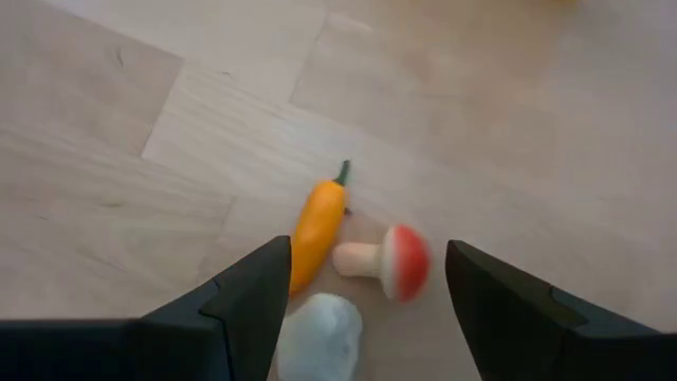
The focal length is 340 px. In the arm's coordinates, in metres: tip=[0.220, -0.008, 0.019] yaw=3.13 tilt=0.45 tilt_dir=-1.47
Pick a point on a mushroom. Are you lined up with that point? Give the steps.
Mushroom: pixel (394, 260)
Going straight down, the gripper lands at: (369, 245)
Error right in the picture ≈ 0.008 m
Error up in the picture ≈ -0.005 m
Picture right, in the arm's axes = (cos(yaw), sin(yaw)) = (cos(3.13), sin(3.13)) = (-1.000, 0.012)
Picture up, in the arm's axes = (-sin(yaw), cos(yaw)) = (-0.012, -1.000)
Move = error right × picture right + error up × picture up = 0.008 × (-1.000, 0.012) + (-0.005) × (-0.012, -1.000) = (-0.008, 0.005) m
Goal = tip + move = (0.220, -0.008) + (-0.008, 0.005) = (0.212, -0.003) m
Length of the move = √((-0.008)² + 0.005²) = 0.009 m
Lined up (within 0.02 m)? 0.009 < 0.02, so yes
